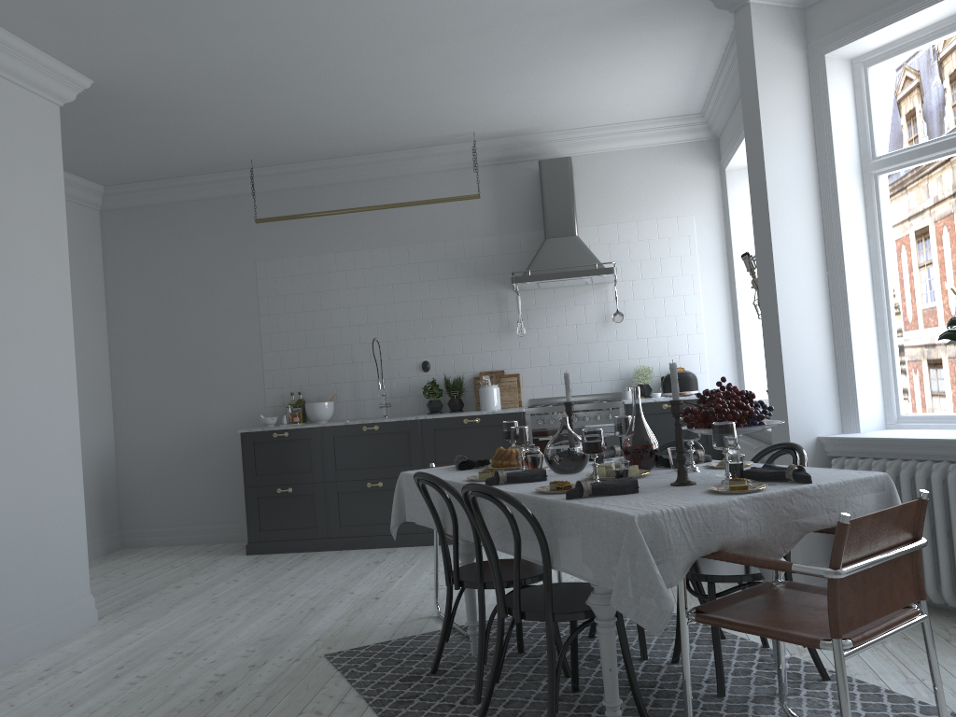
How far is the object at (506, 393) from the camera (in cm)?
711.9
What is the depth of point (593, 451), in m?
3.00
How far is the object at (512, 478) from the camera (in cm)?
334.9
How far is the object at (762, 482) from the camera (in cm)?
278.5
